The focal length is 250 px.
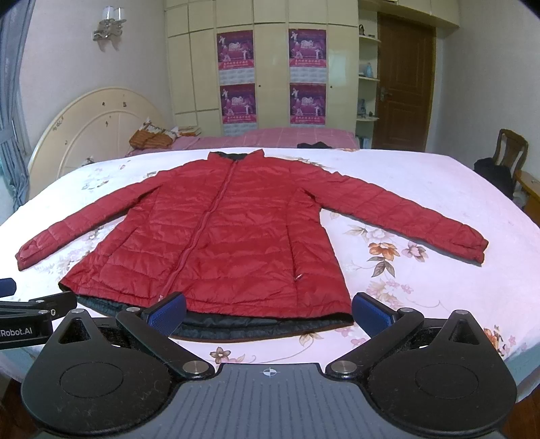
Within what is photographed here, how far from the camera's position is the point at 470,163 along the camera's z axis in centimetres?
202.3

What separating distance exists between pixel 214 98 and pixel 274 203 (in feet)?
7.629

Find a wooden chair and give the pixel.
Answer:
(509, 148)

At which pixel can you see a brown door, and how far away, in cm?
(403, 84), 233.1 cm

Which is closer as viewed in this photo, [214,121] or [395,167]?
[395,167]

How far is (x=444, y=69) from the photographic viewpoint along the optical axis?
6.721ft

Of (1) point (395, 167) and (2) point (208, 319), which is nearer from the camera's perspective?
(2) point (208, 319)

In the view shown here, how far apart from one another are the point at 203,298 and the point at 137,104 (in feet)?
7.412

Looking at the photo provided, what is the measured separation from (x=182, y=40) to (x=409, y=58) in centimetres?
253.1

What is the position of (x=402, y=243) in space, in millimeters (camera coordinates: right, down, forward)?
(206, 11, 368)

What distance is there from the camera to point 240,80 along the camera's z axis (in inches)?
84.55

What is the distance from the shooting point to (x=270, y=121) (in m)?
2.407

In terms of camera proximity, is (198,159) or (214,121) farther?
(214,121)

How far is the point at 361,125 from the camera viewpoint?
2.668 meters

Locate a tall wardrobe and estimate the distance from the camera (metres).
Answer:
(270, 60), 2.024 metres

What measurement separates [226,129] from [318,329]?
2.572m

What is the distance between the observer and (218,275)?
0.992 ft

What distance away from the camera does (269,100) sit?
2274 mm

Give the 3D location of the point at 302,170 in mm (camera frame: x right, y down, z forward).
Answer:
(71, -160, 596)

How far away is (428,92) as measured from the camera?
7.601 ft
